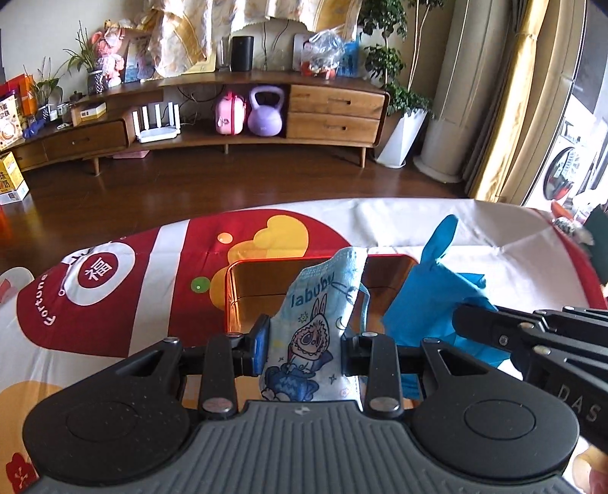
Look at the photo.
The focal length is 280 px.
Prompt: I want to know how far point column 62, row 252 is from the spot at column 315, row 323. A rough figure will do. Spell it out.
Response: one hundred twenty-seven centimetres

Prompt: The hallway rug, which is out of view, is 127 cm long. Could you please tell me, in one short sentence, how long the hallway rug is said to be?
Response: The hallway rug is said to be 127 cm long.

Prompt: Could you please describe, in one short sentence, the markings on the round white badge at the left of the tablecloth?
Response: The badge has a dark red Chinese character inside a red ring.

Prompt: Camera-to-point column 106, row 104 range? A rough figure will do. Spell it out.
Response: one hundred ten centimetres

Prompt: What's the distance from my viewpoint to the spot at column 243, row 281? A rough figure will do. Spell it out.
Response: twenty-five centimetres

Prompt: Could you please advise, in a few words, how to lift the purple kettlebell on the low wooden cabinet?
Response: Grip its top handle firmly.

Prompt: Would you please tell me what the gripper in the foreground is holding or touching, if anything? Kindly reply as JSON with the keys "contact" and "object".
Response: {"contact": true, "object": "white and blue printed soft bag or packet"}

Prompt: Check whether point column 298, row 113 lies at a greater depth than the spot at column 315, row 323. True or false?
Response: true

